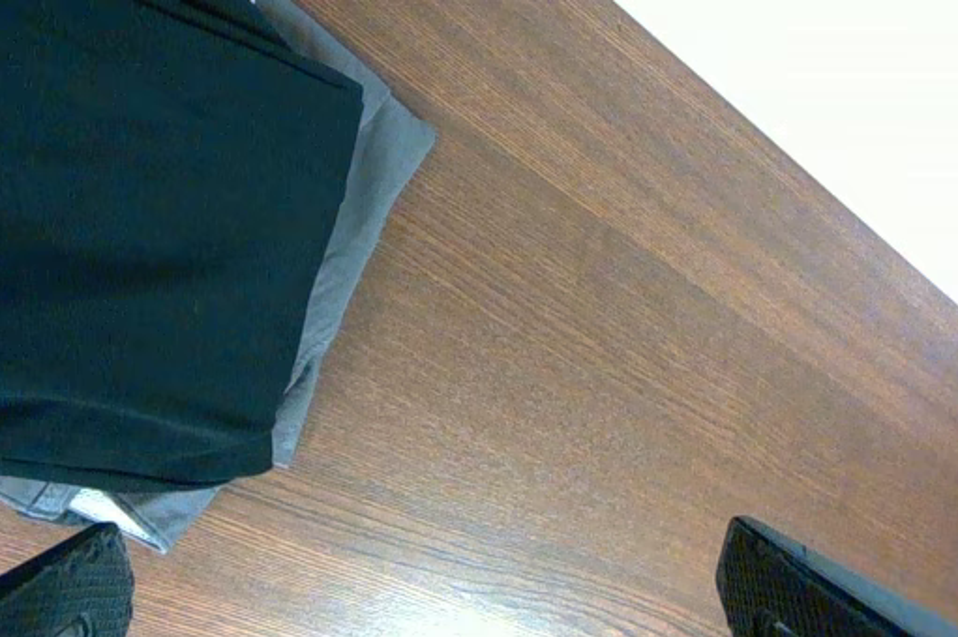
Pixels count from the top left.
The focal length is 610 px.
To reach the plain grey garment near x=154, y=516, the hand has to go left.
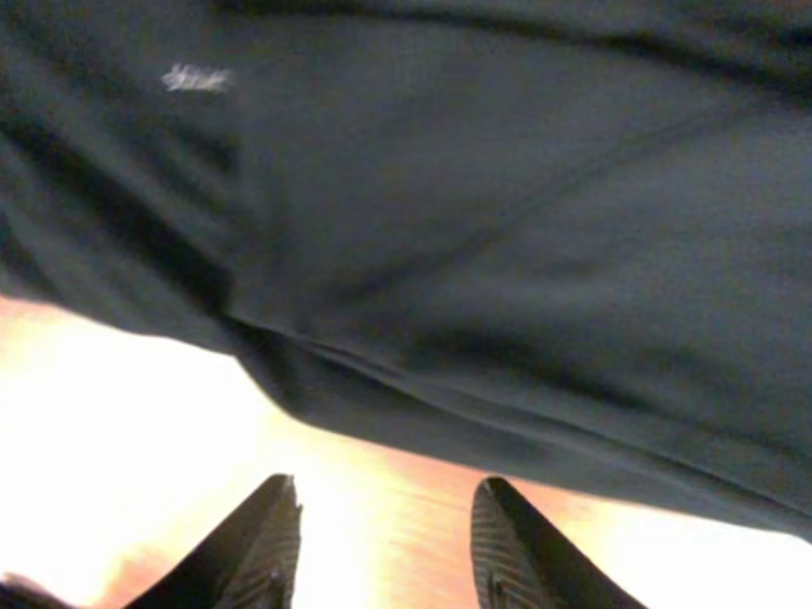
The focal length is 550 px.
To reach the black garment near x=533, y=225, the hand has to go right.
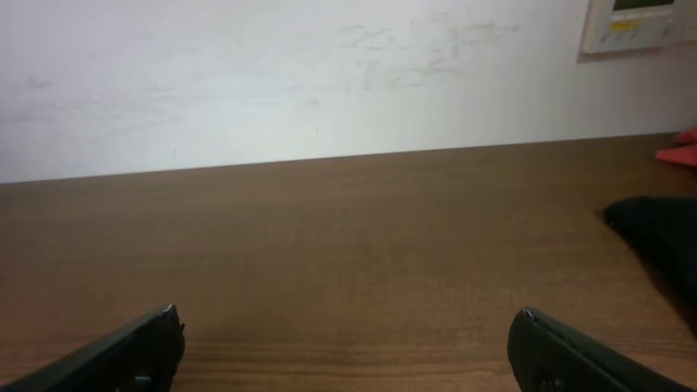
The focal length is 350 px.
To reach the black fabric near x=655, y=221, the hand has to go right.
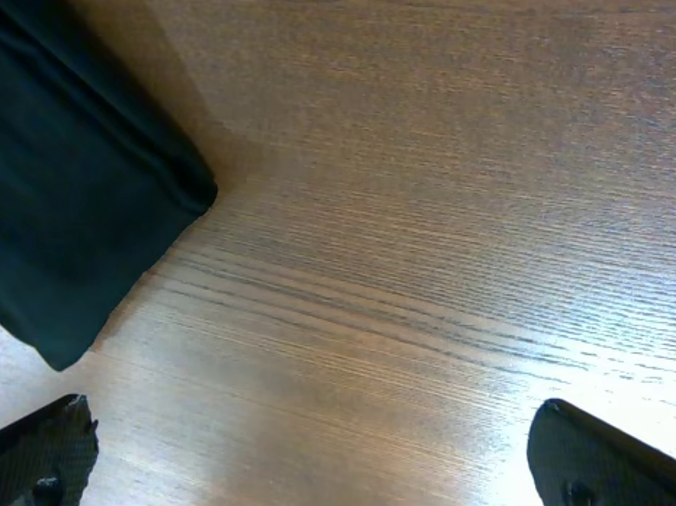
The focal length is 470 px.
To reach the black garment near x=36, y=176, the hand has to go left.
